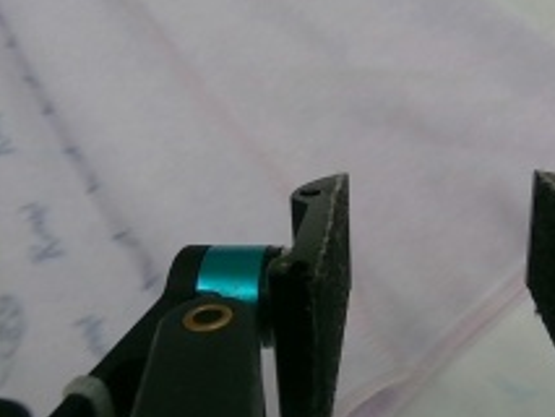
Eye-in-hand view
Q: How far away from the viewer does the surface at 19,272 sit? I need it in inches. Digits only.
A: 9.1
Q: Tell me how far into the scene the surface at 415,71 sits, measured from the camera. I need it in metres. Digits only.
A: 0.231
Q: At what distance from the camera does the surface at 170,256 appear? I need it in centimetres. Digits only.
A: 21.7
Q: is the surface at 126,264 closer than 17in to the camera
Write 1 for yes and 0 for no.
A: 1
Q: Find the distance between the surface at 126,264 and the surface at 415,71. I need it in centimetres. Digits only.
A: 13.7
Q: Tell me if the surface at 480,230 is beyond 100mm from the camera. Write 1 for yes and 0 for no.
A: 1
